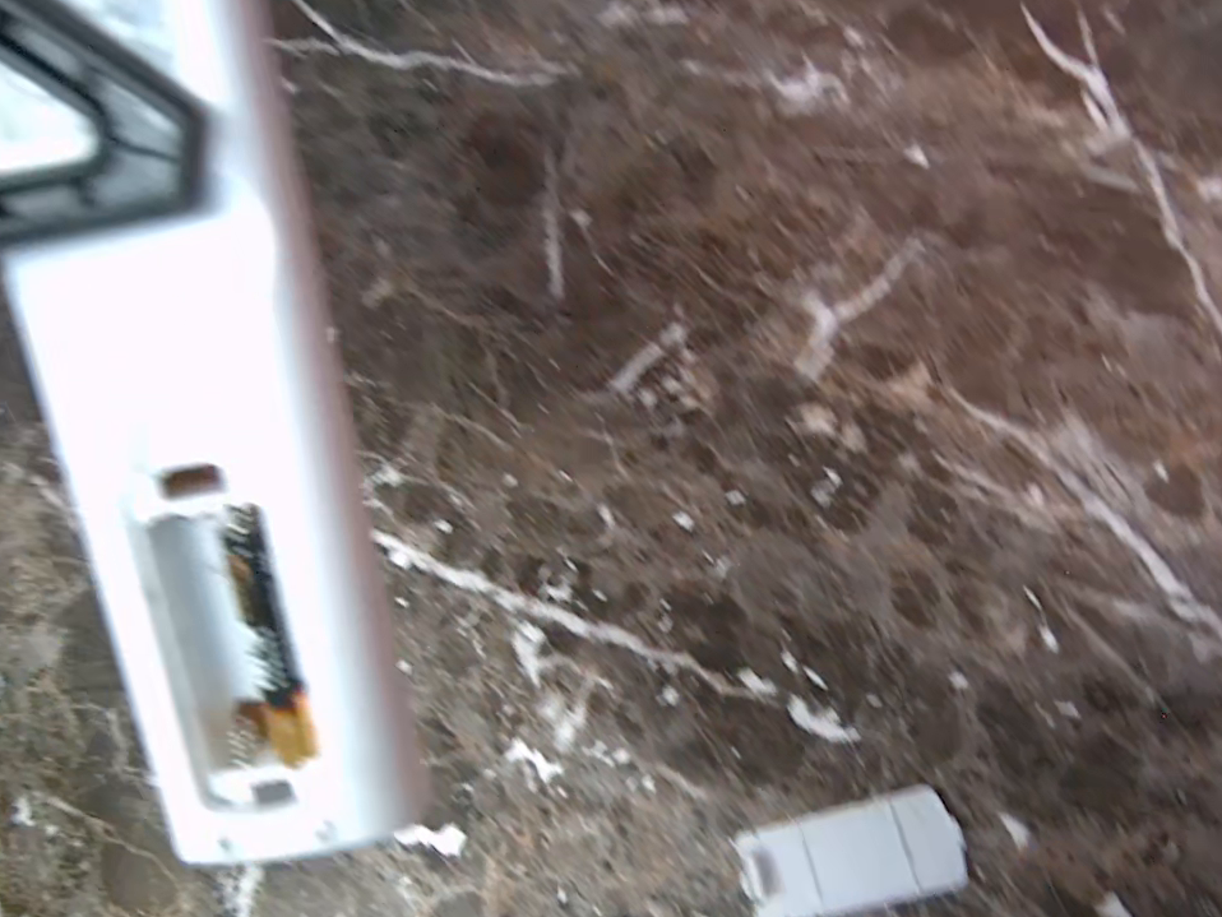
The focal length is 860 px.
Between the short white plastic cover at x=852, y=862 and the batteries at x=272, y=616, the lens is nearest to the batteries.
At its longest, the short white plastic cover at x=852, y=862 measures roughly 6.3 cm.
